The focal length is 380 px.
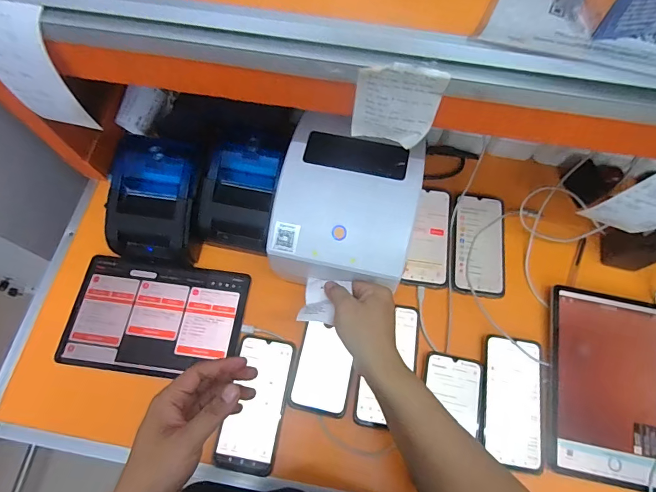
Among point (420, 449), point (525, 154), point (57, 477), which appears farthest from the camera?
point (57, 477)

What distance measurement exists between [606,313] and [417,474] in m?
0.39

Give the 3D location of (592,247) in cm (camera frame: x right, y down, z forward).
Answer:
(43.5, 0.2, 63.1)

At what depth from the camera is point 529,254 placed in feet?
2.01

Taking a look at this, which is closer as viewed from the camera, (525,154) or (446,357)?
(446,357)

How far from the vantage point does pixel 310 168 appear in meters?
0.48

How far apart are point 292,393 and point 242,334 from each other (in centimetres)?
11.2

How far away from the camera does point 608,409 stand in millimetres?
518

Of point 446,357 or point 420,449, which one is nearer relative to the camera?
point 420,449

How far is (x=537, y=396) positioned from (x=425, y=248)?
25.9 centimetres

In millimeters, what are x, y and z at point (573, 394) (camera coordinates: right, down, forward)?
(336, 204, 523)

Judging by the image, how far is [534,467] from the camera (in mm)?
503

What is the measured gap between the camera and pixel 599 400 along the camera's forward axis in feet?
1.70

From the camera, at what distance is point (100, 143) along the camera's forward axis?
2.060 feet

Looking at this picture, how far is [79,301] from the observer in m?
0.58

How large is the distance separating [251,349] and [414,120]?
38.2cm

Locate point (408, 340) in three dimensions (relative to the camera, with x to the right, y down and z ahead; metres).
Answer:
(0.117, 0.138, 0.560)

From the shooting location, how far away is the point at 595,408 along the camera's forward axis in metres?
0.52

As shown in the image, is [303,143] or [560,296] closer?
[303,143]

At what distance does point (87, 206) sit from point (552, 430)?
788 mm

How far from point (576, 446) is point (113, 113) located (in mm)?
860

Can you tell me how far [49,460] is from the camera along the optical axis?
1.20m

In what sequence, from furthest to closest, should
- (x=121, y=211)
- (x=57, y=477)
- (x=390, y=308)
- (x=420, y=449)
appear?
(x=57, y=477) > (x=121, y=211) > (x=390, y=308) > (x=420, y=449)
